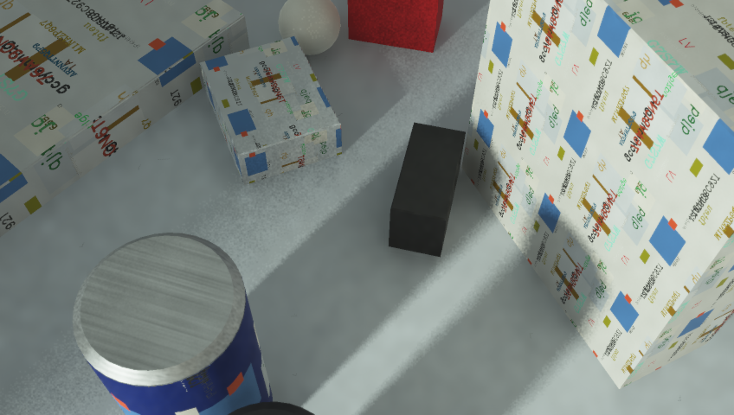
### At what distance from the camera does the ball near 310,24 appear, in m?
0.512 metres

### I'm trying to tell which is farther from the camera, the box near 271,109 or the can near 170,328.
The box

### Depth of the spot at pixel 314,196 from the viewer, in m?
0.476 metres

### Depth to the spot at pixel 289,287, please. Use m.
0.441 metres

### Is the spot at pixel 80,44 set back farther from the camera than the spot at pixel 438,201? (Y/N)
Y

